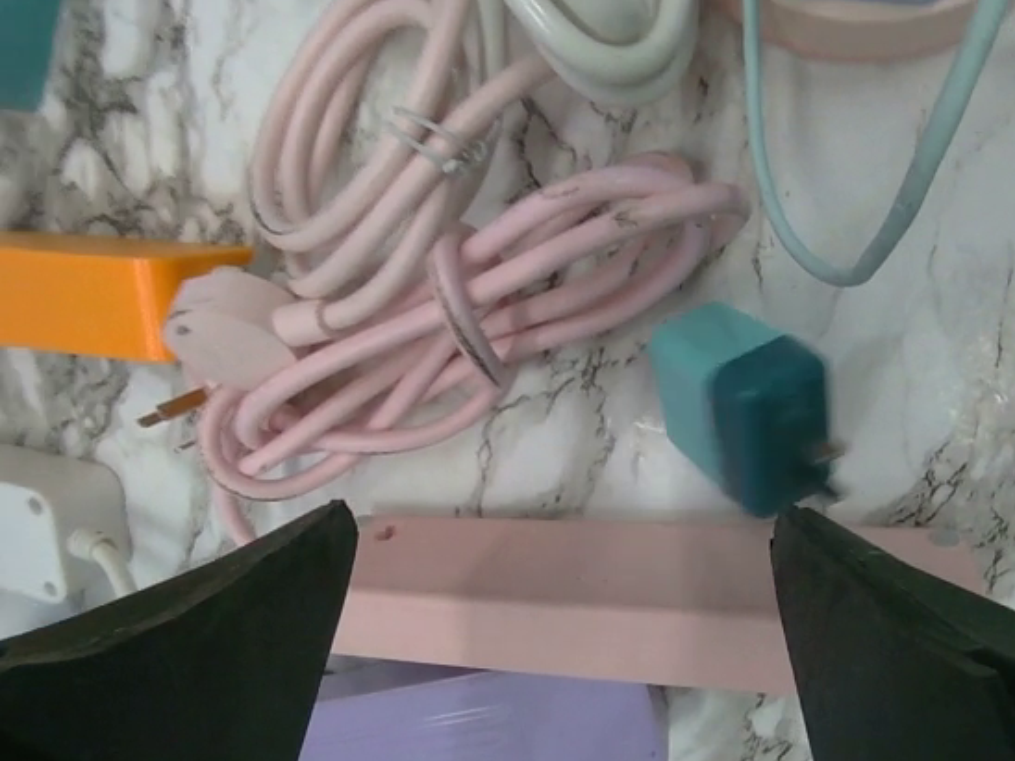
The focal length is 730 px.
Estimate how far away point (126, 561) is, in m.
0.31
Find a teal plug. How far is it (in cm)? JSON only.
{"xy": [743, 389], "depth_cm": 16.0}
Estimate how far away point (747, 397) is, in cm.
15.9
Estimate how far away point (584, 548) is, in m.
0.22
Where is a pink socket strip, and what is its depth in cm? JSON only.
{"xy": [669, 604], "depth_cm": 19.5}
